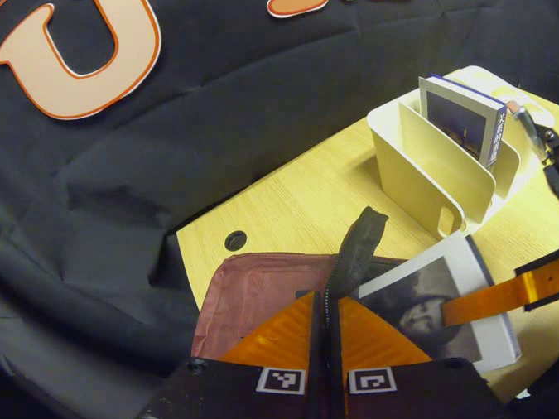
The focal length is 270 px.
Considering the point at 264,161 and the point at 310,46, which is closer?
the point at 310,46

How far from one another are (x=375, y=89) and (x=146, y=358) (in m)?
0.923

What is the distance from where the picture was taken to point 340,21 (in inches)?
14.98

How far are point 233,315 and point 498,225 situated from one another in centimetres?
49.5

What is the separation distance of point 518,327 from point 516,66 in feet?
4.546

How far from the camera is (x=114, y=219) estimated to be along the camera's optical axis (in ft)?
1.779

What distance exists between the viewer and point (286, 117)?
54.3 cm

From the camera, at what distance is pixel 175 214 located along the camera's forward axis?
63.1 centimetres

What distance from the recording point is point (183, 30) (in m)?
0.296

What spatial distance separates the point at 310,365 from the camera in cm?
7.8

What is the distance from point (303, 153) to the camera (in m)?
0.692

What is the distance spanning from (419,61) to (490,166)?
42.6 cm

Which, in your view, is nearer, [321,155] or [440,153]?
[440,153]

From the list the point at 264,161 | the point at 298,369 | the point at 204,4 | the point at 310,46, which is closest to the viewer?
the point at 298,369

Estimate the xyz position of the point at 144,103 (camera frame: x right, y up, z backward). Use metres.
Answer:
(-0.239, 0.198, -0.379)

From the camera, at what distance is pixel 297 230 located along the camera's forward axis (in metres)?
0.556

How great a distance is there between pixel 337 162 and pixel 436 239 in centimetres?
32.4

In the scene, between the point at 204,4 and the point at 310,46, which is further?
the point at 310,46

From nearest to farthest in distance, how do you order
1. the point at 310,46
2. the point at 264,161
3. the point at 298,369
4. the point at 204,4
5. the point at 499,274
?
1. the point at 298,369
2. the point at 204,4
3. the point at 499,274
4. the point at 310,46
5. the point at 264,161

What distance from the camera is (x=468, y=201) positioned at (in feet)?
1.271

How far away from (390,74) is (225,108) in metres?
0.429

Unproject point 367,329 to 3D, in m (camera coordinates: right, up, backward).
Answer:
(0.036, -0.061, -0.101)

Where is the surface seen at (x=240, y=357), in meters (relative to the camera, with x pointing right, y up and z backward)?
(-0.017, -0.063, -0.085)
